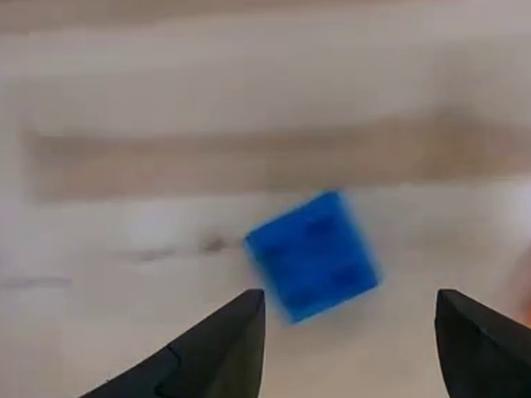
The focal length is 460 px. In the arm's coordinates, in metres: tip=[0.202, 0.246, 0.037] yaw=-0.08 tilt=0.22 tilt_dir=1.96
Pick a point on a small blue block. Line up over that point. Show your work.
Small blue block: pixel (305, 248)
Going straight down, the gripper lands at: (357, 279)
Gap right in the picture ≈ -0.015 m
Gap up in the picture ≈ 0.010 m
Picture right, in the arm's axes = (cos(yaw), sin(yaw)) = (cos(-0.08), sin(-0.08)) = (0.997, -0.080)
Picture up, in the arm's axes = (-sin(yaw), cos(yaw)) = (0.080, 0.997)
Move = gap right * picture right + gap up * picture up = -0.015 * (0.997, -0.080) + 0.010 * (0.080, 0.997) = (-0.014, 0.011) m
Target = tip + move = (0.202, 0.246) + (-0.014, 0.011) = (0.188, 0.257) m
Length of the move = sqrt((-0.014)^2 + 0.011^2) = 0.018 m
Lined up before moving (within 0.02 m)? 0.018 < 0.02, so yes
